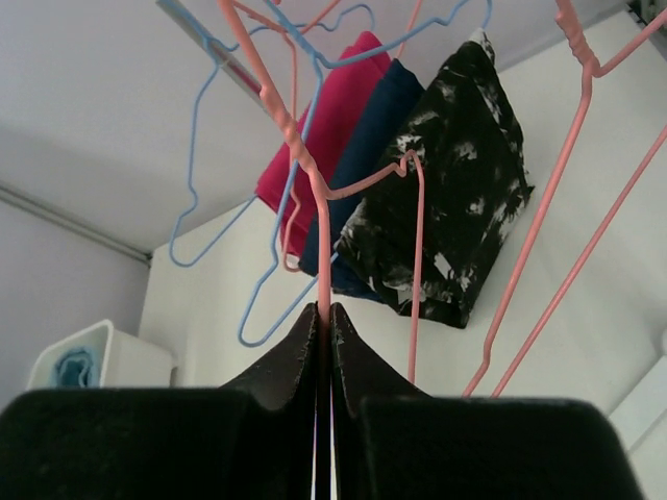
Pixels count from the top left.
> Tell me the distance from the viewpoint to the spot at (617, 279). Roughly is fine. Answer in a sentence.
From the look of it, the spot at (617, 279) is 47 cm from the camera.
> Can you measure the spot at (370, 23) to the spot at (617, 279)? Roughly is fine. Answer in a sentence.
Between the spot at (370, 23) and the spot at (617, 279), the distance is 50 cm.
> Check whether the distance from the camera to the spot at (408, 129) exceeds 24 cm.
Yes.
